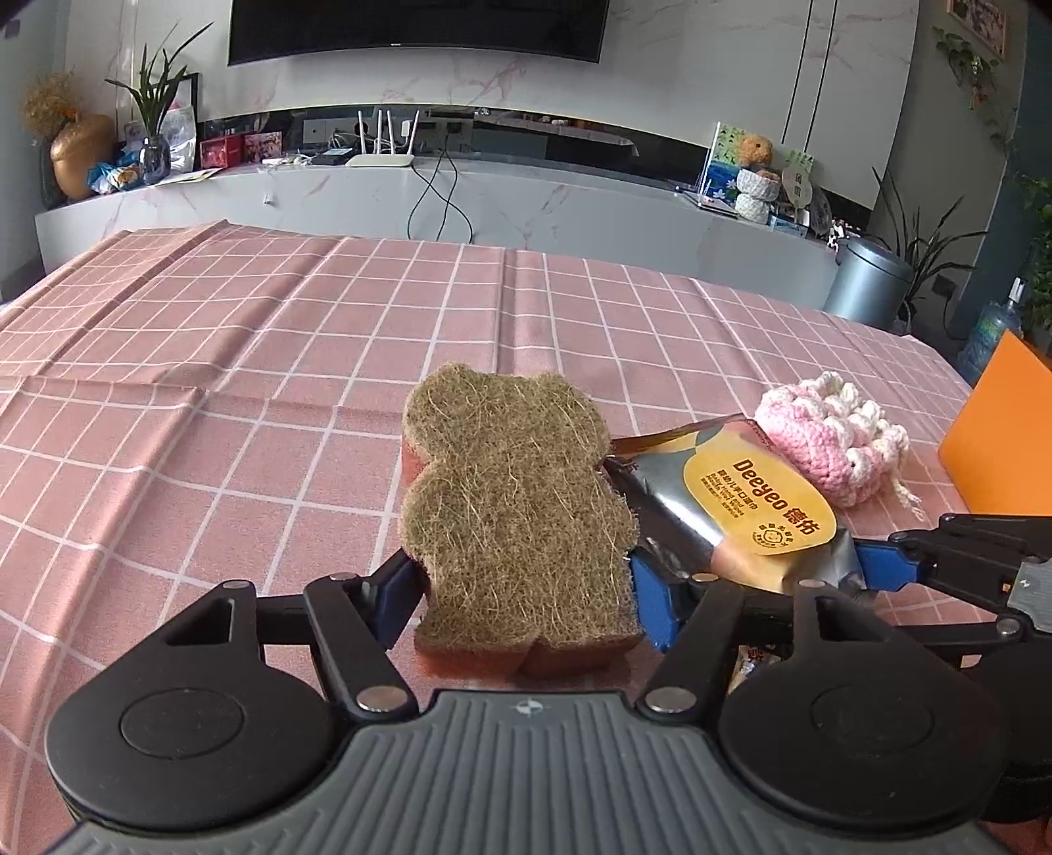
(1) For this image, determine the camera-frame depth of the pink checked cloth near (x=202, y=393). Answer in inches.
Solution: ~8.8 inches
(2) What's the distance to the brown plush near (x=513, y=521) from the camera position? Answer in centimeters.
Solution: ~13.7 centimeters
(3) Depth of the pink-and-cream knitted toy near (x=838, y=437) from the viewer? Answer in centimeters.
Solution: ~22.2 centimeters
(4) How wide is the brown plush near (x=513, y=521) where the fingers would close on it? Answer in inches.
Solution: ~2.7 inches
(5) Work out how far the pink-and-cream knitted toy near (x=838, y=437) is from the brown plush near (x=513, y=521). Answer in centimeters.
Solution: ~18.9 centimeters
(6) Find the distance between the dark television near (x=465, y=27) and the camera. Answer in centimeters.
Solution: ~105.1 centimeters
